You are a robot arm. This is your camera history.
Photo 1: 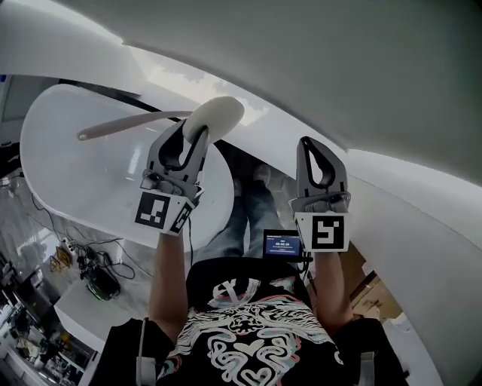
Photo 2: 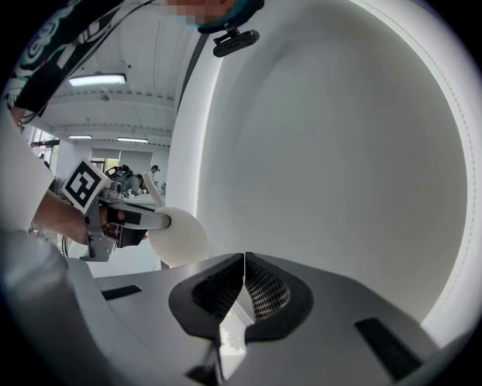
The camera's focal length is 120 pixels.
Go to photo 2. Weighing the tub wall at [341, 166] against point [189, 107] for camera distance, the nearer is the tub wall at [341, 166].
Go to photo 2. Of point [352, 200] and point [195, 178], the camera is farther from point [195, 178].
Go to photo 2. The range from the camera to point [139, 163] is one hundred fifty-one inches.
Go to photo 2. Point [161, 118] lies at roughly eighty-seven inches from the camera.
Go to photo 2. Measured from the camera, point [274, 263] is three inches away.
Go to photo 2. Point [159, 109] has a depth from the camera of seventy-five inches.
